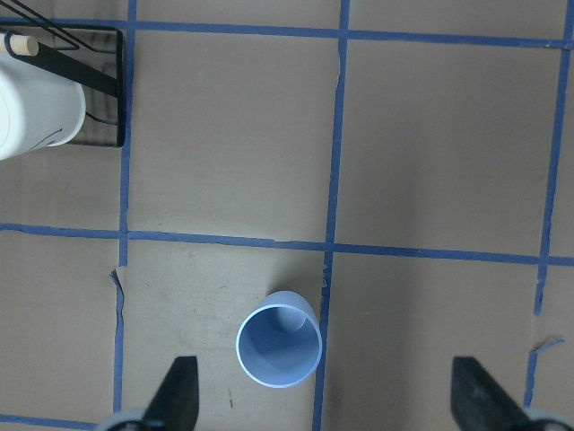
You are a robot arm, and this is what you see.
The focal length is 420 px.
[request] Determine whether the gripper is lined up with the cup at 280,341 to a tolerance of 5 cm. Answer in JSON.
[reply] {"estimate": false}
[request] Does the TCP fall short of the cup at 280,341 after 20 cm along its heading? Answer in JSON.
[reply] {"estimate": true}
